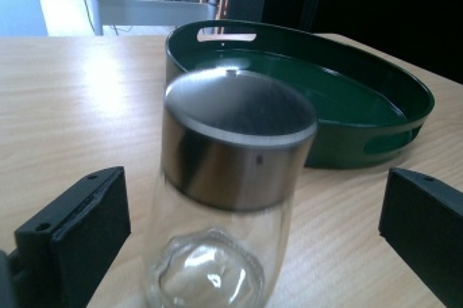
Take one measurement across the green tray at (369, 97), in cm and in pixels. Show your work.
Physical size ≈ 29.1 cm
Opposite edges: (177, 28), (408, 144)
Size in the image = sqrt((408 - 177)^2 + (144 - 28)^2) = 258 px
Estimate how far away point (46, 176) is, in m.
0.20
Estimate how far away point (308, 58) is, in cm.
47.7
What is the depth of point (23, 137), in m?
0.23
